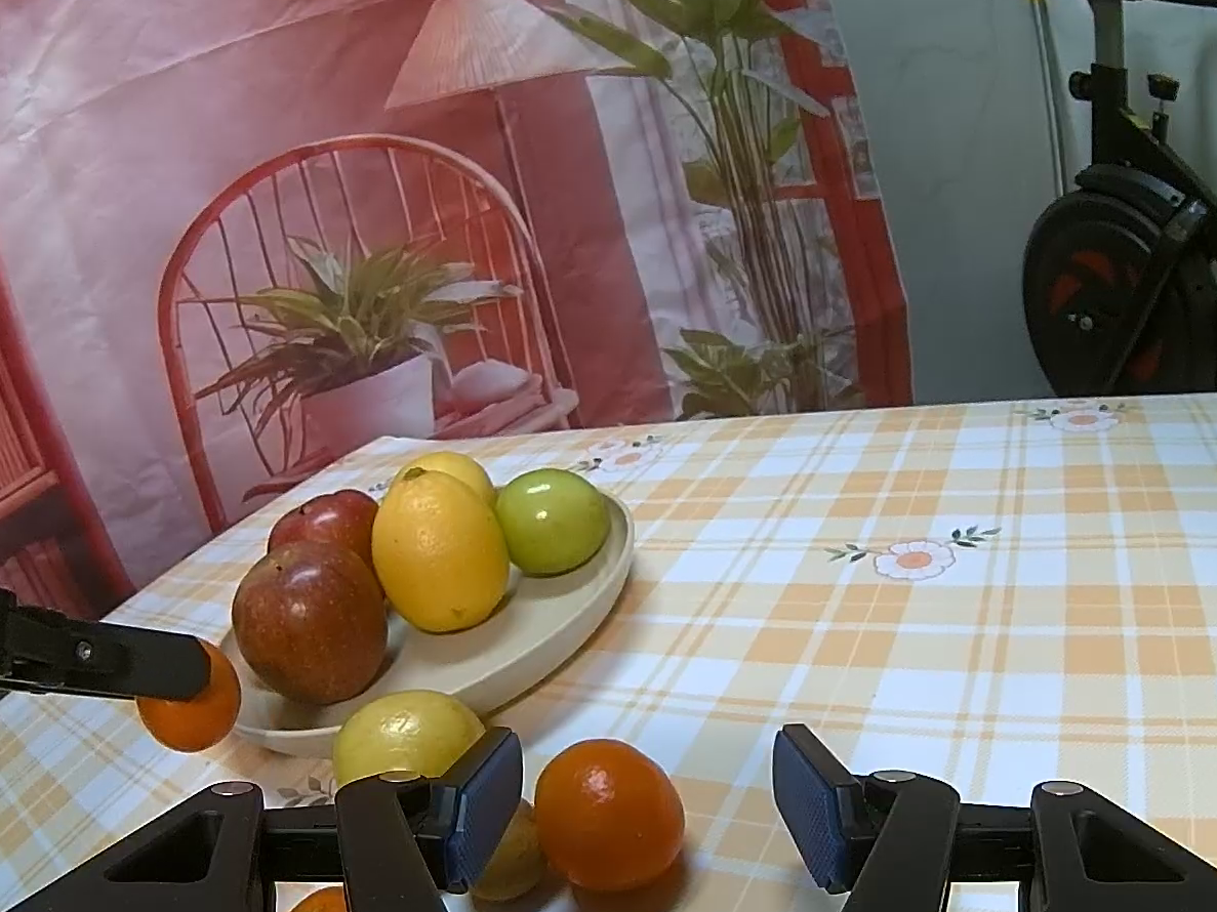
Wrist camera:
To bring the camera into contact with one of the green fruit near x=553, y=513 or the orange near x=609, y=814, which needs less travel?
the orange
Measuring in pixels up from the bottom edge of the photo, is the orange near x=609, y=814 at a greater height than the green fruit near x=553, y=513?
no
